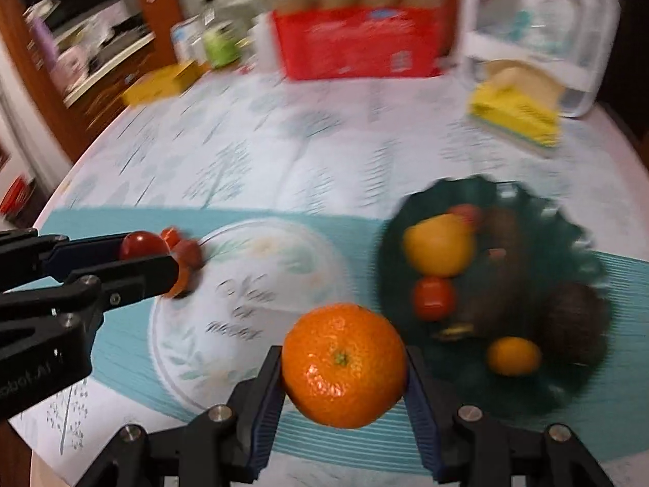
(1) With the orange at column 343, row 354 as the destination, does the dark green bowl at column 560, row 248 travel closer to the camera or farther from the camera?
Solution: closer
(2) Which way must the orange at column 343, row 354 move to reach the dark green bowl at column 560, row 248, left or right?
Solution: right
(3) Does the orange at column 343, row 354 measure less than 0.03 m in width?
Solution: no
